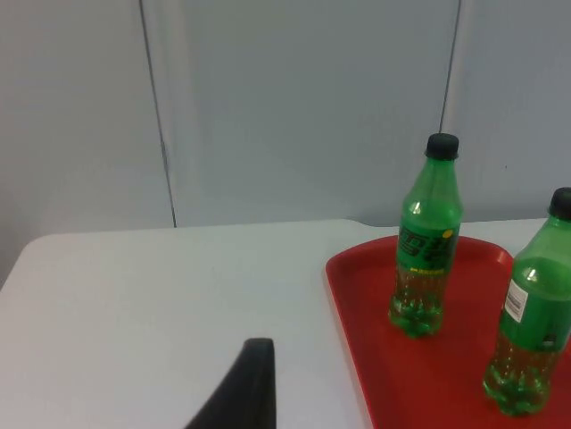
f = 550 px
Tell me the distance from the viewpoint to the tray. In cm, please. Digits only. 57.9
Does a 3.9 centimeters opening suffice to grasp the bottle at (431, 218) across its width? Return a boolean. false
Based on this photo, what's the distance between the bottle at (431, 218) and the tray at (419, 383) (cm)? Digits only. 17.6
